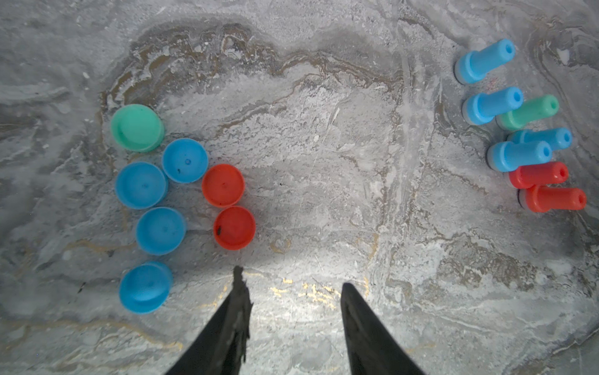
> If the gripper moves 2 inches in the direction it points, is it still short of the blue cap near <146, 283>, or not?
no
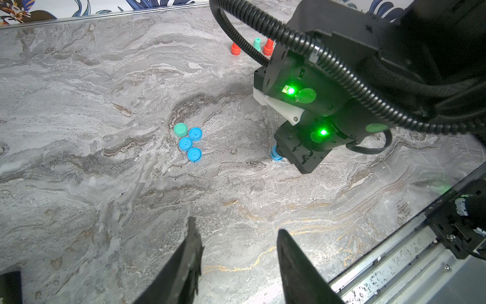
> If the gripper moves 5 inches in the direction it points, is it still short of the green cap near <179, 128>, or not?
yes
